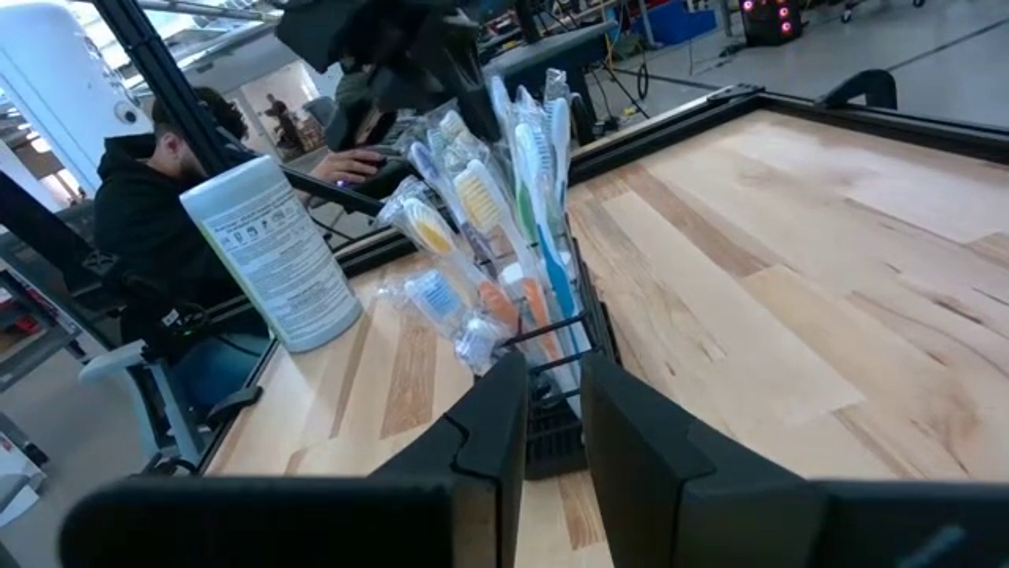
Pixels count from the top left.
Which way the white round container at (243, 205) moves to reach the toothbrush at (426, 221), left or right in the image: right.
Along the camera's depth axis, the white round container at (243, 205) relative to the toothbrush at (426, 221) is farther.
